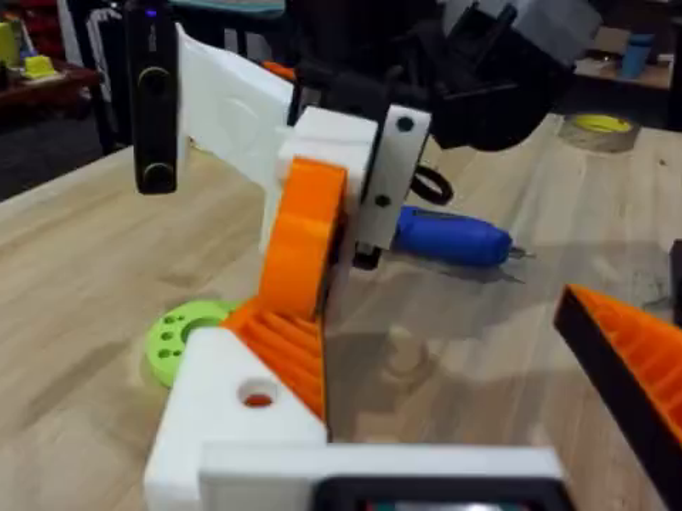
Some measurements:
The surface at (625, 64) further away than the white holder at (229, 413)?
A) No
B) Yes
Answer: B)
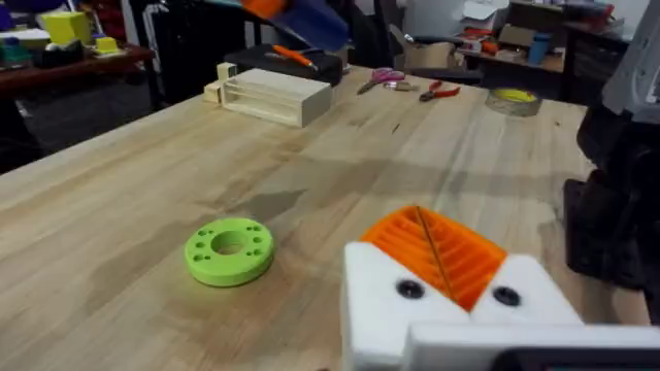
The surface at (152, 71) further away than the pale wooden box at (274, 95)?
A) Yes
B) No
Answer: A)
